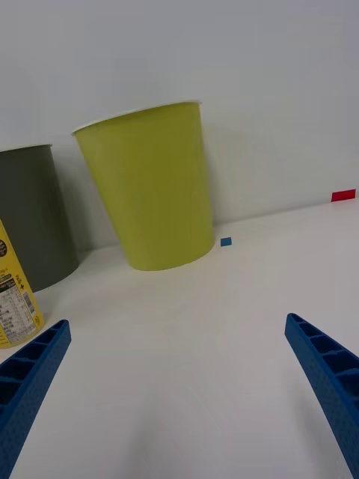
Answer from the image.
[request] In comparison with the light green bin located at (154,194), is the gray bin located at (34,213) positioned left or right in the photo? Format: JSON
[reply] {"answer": "left"}
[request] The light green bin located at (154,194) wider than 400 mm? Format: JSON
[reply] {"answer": false}
